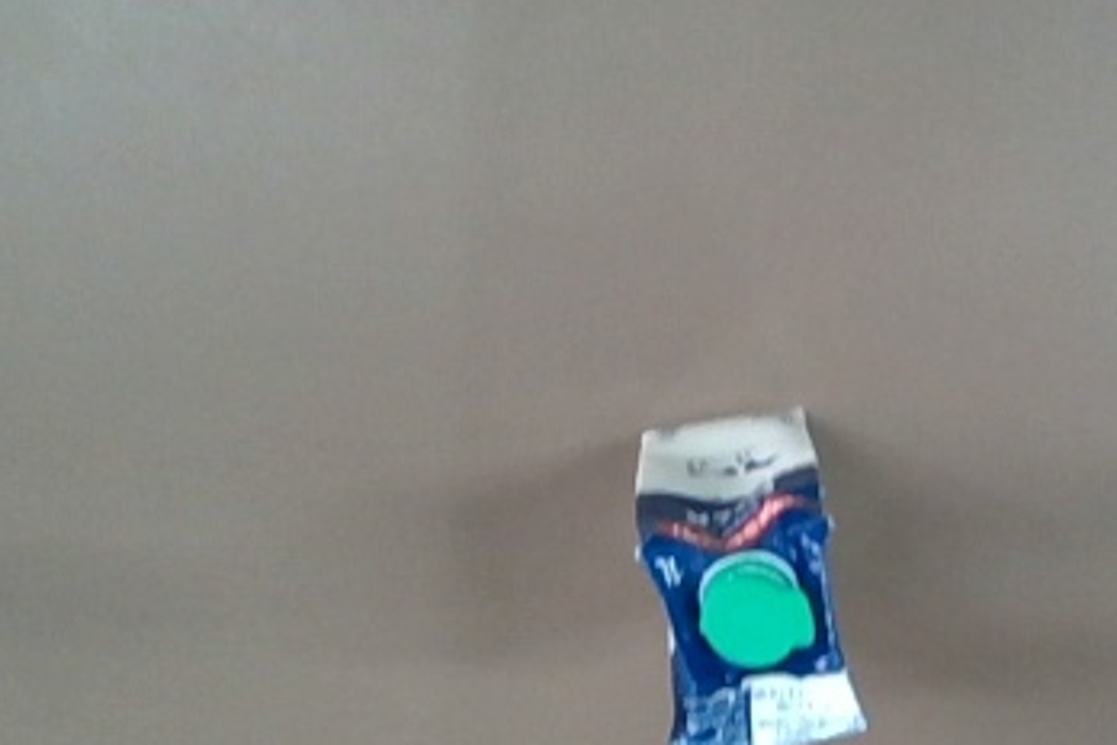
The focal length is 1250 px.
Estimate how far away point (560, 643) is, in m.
0.584
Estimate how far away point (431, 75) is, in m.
0.528
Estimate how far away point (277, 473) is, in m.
0.562
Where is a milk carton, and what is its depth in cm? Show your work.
Location: (749, 592)
Endpoints: (666, 602), (827, 574)
Size in the image = √((827 - 666)² + (602 - 574)²) = 163 px
Real size ≈ 5.1 cm
Depth = focal length × real size / size in the image = 1250 × 5.1 / 163 = 39.1 cm
